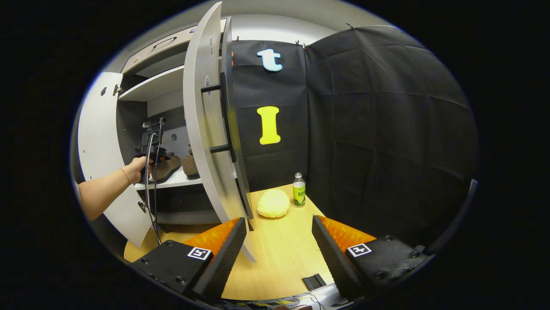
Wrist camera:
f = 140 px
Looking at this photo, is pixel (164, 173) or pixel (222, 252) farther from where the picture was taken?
pixel (164, 173)
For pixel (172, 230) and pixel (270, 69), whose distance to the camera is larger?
pixel (270, 69)
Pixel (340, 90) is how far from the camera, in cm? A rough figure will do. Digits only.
76
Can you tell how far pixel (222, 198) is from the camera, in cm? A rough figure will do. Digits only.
20
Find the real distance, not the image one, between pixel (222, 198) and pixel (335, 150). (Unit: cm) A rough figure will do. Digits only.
95
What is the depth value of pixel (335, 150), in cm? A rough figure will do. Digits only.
97
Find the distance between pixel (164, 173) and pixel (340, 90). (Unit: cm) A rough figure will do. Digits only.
112
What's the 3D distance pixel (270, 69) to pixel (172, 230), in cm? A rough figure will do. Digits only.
147
